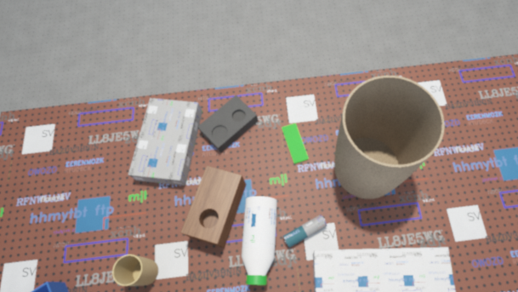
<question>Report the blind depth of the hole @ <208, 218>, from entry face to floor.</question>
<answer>2.8 cm.</answer>
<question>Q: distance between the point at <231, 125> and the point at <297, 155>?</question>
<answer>12.5 cm.</answer>
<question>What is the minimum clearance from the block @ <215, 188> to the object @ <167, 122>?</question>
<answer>4.0 cm.</answer>
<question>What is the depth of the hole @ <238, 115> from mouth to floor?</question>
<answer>0.7 cm.</answer>
